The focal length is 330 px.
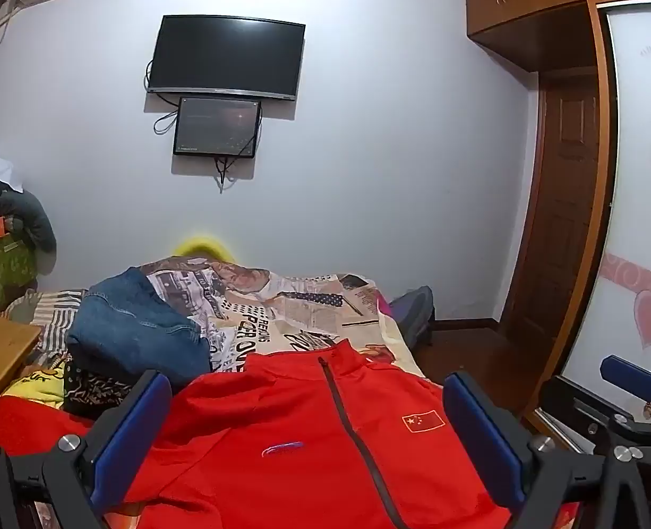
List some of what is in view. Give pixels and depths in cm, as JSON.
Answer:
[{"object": "large red zip jacket", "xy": [306, 476], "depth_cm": 33.1}, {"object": "newspaper-print quilt", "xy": [285, 316], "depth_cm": 86.1}]

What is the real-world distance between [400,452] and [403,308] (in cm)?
141.0

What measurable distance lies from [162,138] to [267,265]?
863 millimetres

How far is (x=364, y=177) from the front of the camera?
5.642 ft

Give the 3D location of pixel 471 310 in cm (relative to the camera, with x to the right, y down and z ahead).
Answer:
(109.5, 33.3, 224.9)

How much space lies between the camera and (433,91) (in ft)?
5.494

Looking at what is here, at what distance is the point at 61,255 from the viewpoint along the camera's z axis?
1.334m

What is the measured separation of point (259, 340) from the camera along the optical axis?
63.6cm

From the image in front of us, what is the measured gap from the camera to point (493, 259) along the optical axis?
7.104 feet

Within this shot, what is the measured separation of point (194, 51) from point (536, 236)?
92.70 inches

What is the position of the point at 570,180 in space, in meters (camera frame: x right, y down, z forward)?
(1.584, -0.559, 1.618)

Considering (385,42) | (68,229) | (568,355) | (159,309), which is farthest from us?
(385,42)

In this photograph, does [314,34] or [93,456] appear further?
[314,34]

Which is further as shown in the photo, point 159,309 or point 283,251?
point 283,251

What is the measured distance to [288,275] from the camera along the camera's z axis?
1.765 meters

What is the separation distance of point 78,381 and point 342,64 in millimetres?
1739

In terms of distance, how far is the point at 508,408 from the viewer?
1.349 m

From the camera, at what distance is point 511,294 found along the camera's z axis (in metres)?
2.165
